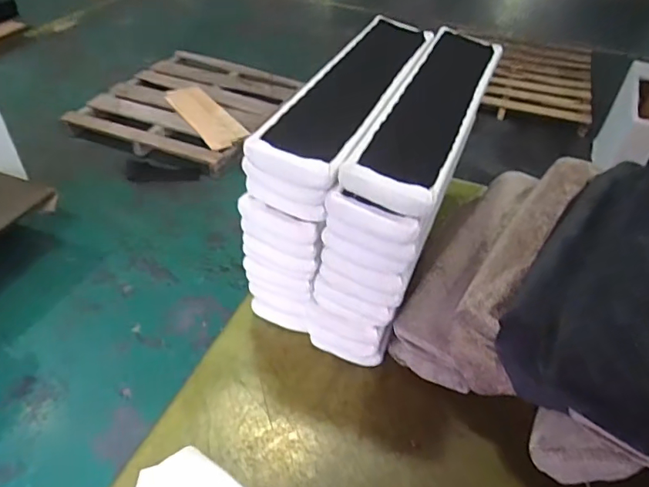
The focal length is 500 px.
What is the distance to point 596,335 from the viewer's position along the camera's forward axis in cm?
52.5

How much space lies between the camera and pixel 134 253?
2.114 meters

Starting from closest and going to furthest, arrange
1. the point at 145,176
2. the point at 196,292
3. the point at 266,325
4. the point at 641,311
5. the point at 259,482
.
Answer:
the point at 641,311, the point at 259,482, the point at 266,325, the point at 196,292, the point at 145,176

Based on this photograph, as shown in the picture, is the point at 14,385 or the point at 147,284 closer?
the point at 14,385

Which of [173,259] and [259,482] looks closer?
[259,482]

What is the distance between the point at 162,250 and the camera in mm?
2135

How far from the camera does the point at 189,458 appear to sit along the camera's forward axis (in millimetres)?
702

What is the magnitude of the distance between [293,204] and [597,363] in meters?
0.413

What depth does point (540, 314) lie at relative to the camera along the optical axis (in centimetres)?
60.3

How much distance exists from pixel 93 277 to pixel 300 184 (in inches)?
65.14

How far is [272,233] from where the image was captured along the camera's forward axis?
747 mm

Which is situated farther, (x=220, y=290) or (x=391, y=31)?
(x=220, y=290)

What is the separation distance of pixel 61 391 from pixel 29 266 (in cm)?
62.7

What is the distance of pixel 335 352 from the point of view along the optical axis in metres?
0.864

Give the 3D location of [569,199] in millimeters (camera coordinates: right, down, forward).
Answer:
(463, -84, 942)

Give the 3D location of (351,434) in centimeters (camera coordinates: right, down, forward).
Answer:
(4.2, 29.5, 77.3)

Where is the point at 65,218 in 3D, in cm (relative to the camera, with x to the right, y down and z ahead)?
(-115.6, -11.2, 223.4)

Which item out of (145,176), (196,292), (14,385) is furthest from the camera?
(145,176)

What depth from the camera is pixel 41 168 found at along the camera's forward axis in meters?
2.448

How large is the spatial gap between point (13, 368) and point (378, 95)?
160.1 centimetres

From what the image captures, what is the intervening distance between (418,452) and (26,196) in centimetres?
187.9

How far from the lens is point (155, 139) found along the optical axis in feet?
8.475

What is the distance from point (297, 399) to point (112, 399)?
1.087 metres
